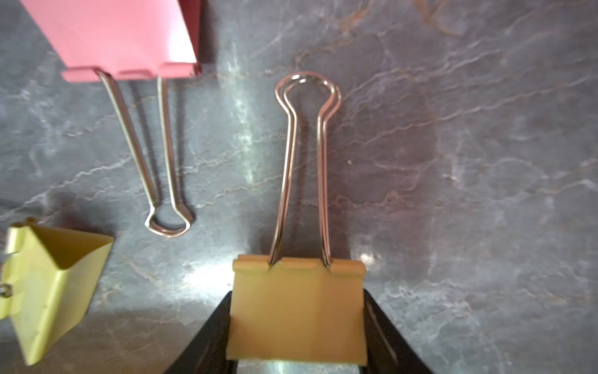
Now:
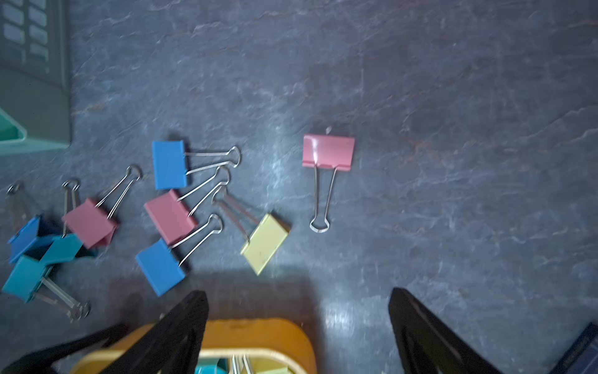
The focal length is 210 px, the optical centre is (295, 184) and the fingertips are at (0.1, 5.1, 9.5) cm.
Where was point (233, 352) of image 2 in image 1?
out of view
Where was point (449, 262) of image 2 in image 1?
[450, 252]
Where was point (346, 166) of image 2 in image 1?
[182, 65]
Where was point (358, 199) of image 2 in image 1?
[245, 149]
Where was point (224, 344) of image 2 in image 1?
out of view
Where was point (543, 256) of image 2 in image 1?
out of view
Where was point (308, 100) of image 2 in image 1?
out of view
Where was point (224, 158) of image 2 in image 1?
out of view
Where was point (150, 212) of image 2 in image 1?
out of view
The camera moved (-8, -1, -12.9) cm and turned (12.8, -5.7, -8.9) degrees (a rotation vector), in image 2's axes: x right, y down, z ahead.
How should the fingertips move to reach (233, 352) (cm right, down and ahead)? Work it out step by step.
Match in image 1: out of view, so can't triangulate
Depth ≈ 17.5 cm
Right of the camera ≈ -5.2 cm
Down from the camera ≈ 13.1 cm
From the fingertips = (right, down, depth) − fingertips = (-5.2, 13.1, 17.5) − (0.1, 5.1, 9.5) = (-5.3, 8.0, 8.0) cm
Between the fingers? no
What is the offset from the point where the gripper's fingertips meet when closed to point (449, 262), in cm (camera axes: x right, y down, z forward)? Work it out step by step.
Match in image 1: (450, 252)
Lens distortion: small
Corrected for the turn = (450, 252) rotated by (-12.8, 5.7, 8.9) degrees = (489, 350)
Disparity in y = 350 − 262 = 88 px
Pixels from centre = 350 − 184 = 166 px
Depth = (focal length × move down − pixels from centre × move ahead) / disparity = (210 × (-1) − 166 × (-12.9)) / 88 = (-210 − (-2141.4)) / 88 = 1931.4 / 88 = 21.9 cm
Right of the camera ≈ 16.1 cm
Down from the camera ≈ 7.6 cm
From the fingertips = (right, down, depth) − fingertips = (16.1, 7.6, 21.9) − (0.1, 5.1, 9.5) = (16.0, 2.5, 12.4) cm
Between the fingers? no
